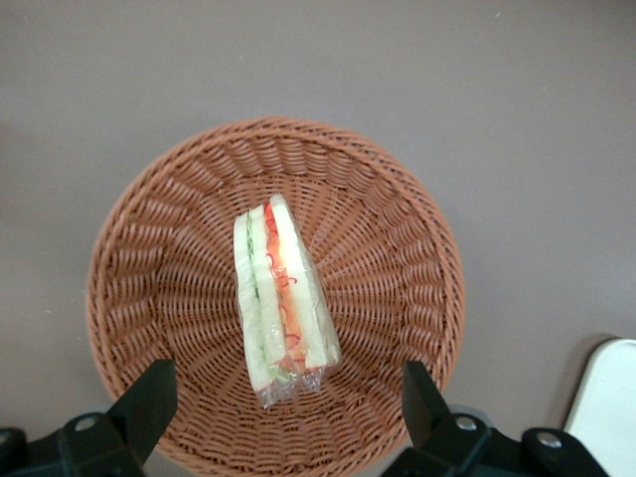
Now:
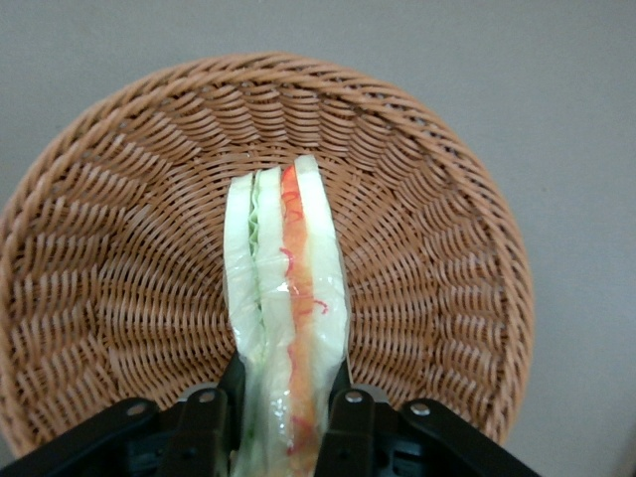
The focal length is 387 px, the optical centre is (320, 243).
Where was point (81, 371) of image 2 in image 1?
[150, 346]
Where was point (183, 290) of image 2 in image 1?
[217, 283]
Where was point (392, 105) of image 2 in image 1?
[351, 144]
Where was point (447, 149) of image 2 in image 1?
[392, 170]
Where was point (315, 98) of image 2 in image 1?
[299, 143]
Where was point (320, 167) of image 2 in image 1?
[307, 189]
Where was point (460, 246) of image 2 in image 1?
[411, 236]
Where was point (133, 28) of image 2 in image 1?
[169, 101]
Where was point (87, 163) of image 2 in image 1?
[150, 199]
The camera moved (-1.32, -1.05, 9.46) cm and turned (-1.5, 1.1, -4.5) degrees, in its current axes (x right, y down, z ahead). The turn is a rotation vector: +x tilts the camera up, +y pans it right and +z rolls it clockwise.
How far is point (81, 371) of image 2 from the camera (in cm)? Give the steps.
Match in image 1: (150, 346)
Lens distortion: small
Without the rotation = (150, 346) rotated by (1.5, -1.1, 4.5) degrees = (135, 322)
Parallax in x = 135 - 81 = 54 px
Pixels from centre = 135 - 320 = -185 px
Depth = (focal length * move right - pixels from centre * move ahead) / parallax = (387 * (-1.32) - (-185) * 9.46) / 54 = (-510.84 - (-1750.1)) / 54 = 1239.26 / 54 = 22.9 cm
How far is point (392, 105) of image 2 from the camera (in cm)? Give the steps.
Match in image 1: (351, 144)
Lens distortion: small
Without the rotation = (351, 144) rotated by (1.5, -1.1, 4.5) degrees = (352, 136)
Parallax in x = 352 - 392 = -40 px
Pixels from centre = 352 - 320 = 32 px
Depth = (focal length * move right - pixels from centre * move ahead) / parallax = (387 * (-1.32) - 32 * 9.46) / (-40) = (-510.84 - 302.72) / (-40) = -813.56 / (-40) = 20.3 cm
